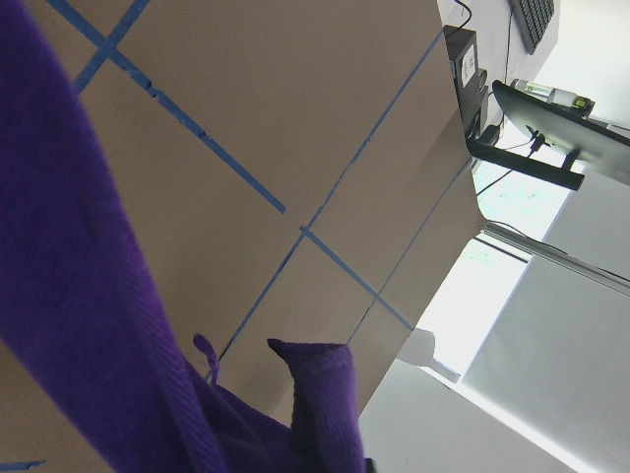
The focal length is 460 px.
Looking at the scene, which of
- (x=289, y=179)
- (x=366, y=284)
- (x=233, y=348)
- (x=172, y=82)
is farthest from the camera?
(x=366, y=284)

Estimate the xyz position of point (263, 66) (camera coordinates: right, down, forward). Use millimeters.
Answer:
(-57, -187, 497)

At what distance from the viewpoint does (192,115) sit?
45.6 centimetres

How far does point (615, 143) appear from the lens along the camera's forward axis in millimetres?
822

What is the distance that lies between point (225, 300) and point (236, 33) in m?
0.337

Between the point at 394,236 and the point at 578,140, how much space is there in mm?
422

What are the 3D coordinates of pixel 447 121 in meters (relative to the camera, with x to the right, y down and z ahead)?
(0.264, -0.235, 0.918)

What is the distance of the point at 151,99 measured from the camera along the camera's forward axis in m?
0.414

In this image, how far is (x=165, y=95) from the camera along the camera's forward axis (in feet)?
1.391

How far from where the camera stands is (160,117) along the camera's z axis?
0.431 metres

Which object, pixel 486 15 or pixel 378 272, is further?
pixel 486 15

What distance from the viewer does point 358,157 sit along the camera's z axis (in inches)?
28.54

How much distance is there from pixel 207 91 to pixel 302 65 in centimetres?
13.9

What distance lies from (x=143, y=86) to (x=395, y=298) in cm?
86.2

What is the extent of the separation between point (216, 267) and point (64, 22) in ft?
1.053

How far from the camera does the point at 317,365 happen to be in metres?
0.205

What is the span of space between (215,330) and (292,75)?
0.354 metres

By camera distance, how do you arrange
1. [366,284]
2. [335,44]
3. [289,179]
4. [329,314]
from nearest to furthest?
[335,44] < [289,179] < [329,314] < [366,284]

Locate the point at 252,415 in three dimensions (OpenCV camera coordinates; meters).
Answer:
(-0.036, 0.101, 0.263)

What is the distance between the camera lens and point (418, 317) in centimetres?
136.9

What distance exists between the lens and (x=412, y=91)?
0.761 m

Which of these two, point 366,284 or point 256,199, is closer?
point 256,199
